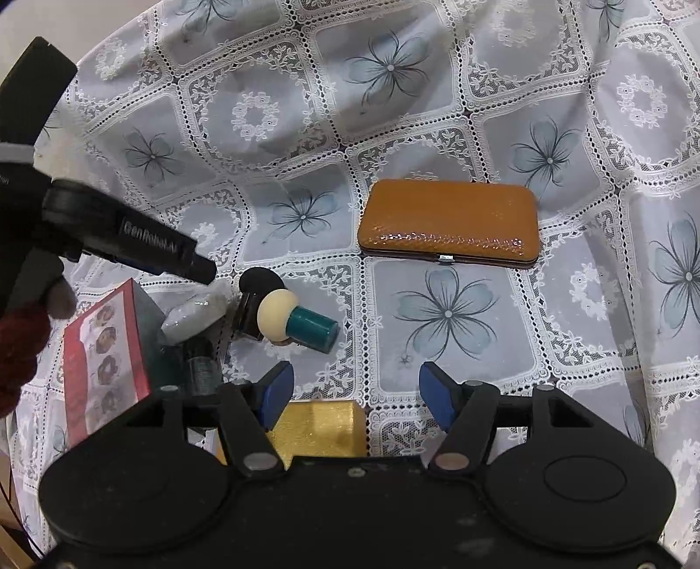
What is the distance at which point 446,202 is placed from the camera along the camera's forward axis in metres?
0.265

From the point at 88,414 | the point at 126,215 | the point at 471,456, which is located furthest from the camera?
the point at 88,414

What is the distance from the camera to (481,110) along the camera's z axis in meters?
0.223

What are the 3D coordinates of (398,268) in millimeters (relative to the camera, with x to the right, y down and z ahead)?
(35, -17, 263)

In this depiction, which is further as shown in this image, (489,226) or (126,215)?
(489,226)

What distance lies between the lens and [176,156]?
0.268 m

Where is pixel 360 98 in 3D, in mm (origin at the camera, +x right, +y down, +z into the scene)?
(4, -157, 238)

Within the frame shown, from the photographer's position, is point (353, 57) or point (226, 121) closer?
point (353, 57)

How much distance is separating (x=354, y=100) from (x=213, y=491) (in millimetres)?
273

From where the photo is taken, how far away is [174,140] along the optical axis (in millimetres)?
252

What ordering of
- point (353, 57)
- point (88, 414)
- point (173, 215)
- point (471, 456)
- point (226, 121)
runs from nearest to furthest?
point (471, 456) → point (88, 414) → point (353, 57) → point (226, 121) → point (173, 215)

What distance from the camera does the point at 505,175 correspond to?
260 mm

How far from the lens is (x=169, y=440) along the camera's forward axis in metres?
0.061

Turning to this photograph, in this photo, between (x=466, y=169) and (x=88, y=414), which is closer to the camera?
(x=88, y=414)

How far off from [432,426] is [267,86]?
0.290m

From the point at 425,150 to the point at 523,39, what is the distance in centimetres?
13.7

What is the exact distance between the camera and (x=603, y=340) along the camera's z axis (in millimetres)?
184

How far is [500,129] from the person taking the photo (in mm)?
232

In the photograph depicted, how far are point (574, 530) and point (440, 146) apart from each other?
0.283m

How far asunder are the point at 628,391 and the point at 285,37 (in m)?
0.368

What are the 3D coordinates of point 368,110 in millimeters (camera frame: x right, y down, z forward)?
(11, -152, 248)

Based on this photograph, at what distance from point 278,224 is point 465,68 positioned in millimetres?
233

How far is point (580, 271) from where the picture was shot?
0.702 ft
